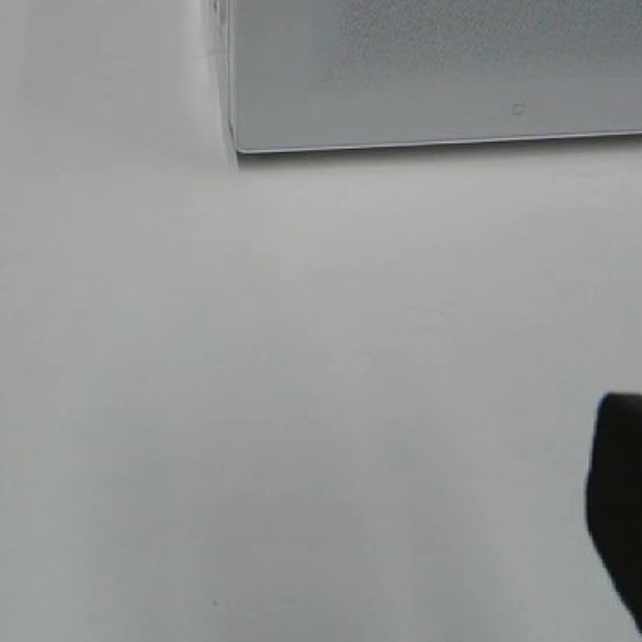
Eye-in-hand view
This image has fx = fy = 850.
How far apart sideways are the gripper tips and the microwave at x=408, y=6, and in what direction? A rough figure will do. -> 9 cm to the right
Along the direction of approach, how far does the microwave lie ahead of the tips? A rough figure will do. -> 36 cm
